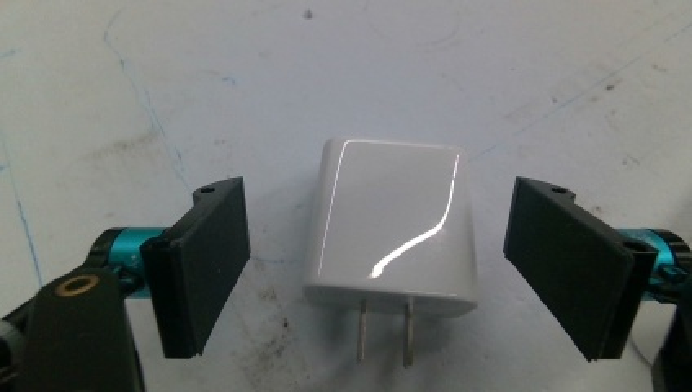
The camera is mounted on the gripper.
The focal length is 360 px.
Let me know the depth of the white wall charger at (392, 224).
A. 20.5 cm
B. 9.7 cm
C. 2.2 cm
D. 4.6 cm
B
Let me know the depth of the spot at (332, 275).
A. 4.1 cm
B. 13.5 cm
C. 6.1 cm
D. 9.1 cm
D
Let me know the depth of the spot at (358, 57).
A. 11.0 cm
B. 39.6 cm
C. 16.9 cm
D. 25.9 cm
C
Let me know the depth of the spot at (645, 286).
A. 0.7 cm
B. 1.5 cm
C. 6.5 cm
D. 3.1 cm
C
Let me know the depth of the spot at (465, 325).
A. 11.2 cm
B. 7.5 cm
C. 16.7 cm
A
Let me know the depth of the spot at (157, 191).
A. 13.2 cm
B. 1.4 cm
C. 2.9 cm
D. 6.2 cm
A
